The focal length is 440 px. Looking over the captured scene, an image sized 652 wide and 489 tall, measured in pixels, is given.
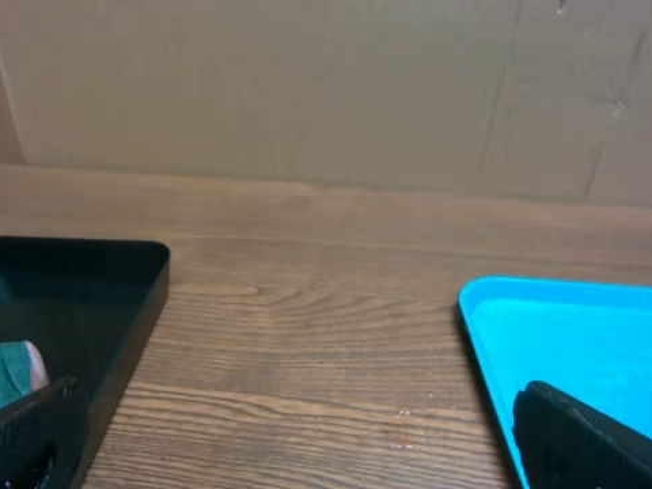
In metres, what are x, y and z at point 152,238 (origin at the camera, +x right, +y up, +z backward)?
(-0.188, 0.007, -0.469)

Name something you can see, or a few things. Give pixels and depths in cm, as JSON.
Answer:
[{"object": "teal tray", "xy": [628, 355], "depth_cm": 35.0}, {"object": "black tray", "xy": [72, 294], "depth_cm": 37.3}]

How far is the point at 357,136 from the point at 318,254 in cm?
21.1

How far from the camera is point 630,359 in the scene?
34.7 cm

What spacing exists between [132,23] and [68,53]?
0.103m

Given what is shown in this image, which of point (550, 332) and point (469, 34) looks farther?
point (469, 34)

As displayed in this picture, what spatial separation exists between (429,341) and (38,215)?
1.512 ft

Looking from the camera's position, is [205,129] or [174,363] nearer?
[174,363]

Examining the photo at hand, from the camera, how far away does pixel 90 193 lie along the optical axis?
561 mm

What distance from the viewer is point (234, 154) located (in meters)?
0.618

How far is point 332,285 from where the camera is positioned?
0.412 metres

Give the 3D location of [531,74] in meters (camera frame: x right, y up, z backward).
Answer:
(0.248, 0.206, -0.544)

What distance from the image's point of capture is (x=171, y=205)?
541 millimetres

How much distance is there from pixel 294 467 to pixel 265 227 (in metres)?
0.295

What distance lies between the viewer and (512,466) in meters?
0.265

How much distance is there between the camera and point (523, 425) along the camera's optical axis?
0.095 m

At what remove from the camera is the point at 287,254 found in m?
0.456

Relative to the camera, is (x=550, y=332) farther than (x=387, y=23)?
No
